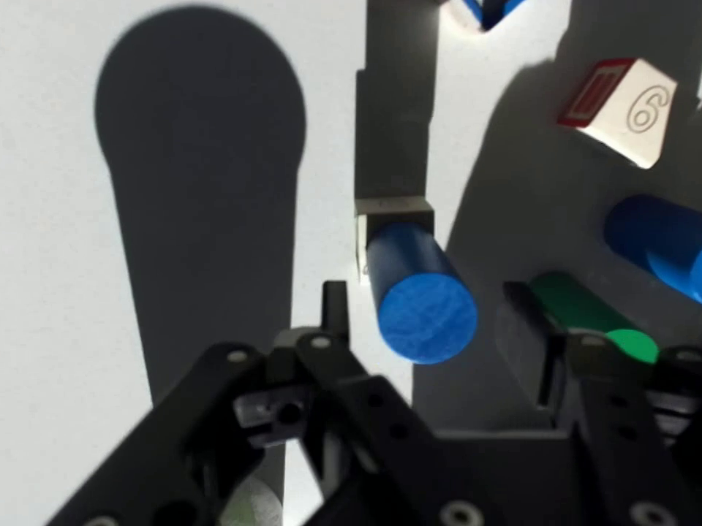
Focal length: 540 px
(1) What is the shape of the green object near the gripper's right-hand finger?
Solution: The green object is a cylinder.
(2) What's the spatial distance between the spot at pixel <486, 467> and the pale cube near <395, 207>? Answer in cm.
Solution: ~13.9 cm
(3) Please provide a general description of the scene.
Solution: A black gripper reaches over a pale surface crossed by strong, dark shadows. Blue and green cylinders are in view, along with several pale blocks, one of which has a red face and an outlined numeral.
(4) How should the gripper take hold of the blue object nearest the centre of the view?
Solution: It should close its fingers gently around the sides and avoid knocking the pale block beside it.
(5) Distance from camera to the blue cylinder near <428, 314>: does it exceed 10 cm?
Solution: yes
